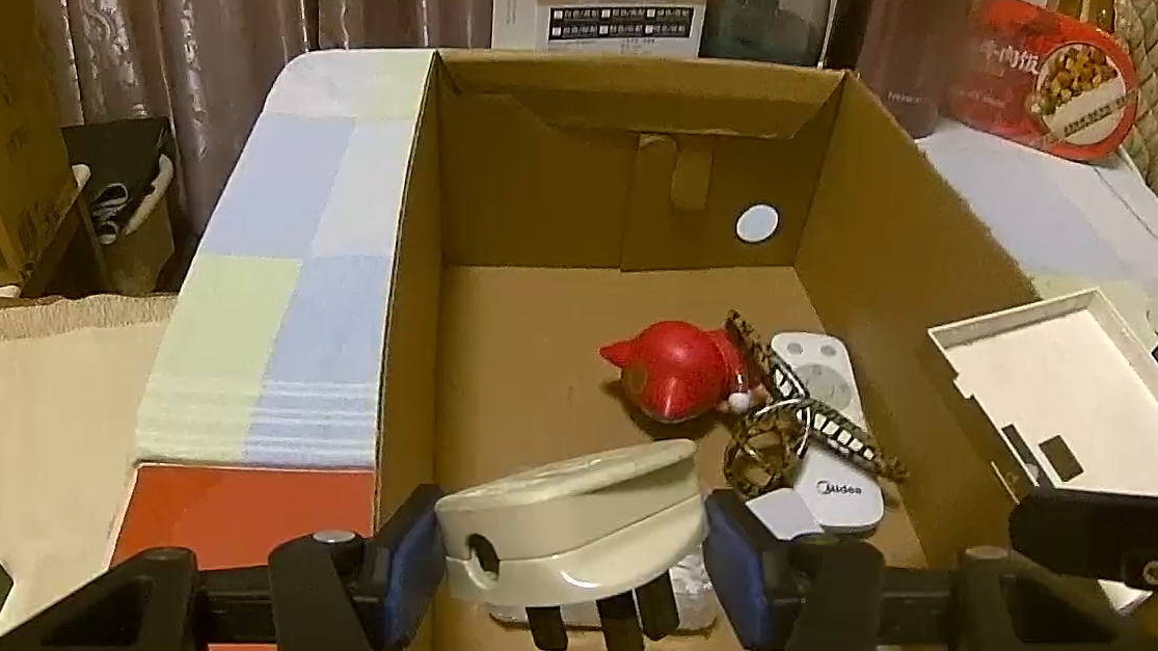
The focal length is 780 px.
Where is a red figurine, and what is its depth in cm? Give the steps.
Location: (677, 368)
Edges: (624, 395), (735, 342)
Size in the image = sqrt((735 - 624)^2 + (395 - 342)^2) = 123 px
Actual size ≈ 5.6 cm
Distance from the camera = focal length * actual size / size in the image = 780 * 5.6 / 123 = 35.5 cm
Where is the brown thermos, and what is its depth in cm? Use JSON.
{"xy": [907, 10], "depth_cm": 54.5}
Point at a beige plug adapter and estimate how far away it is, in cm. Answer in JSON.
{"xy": [568, 517], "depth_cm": 12.3}
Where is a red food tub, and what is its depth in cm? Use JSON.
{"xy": [1053, 71], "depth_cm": 59.2}
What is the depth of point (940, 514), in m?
0.290
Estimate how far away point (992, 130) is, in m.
0.635
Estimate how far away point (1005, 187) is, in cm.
56.4
